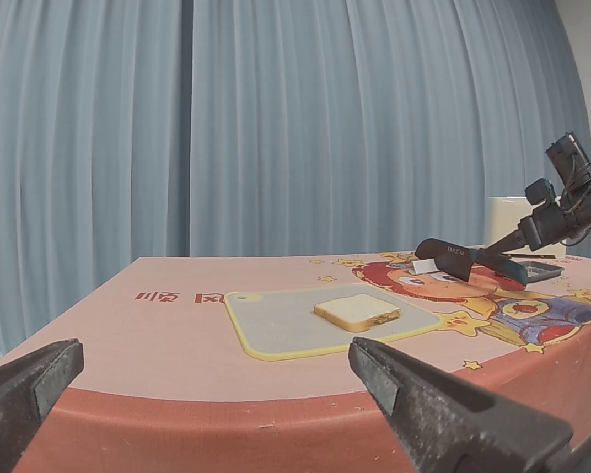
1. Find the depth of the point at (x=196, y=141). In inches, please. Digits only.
43.3
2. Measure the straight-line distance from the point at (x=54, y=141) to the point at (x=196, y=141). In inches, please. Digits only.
27.3
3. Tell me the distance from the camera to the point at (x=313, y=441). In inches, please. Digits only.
7.3
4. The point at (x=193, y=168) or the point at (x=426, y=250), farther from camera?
point at (x=193, y=168)
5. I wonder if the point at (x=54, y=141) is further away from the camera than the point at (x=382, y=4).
no
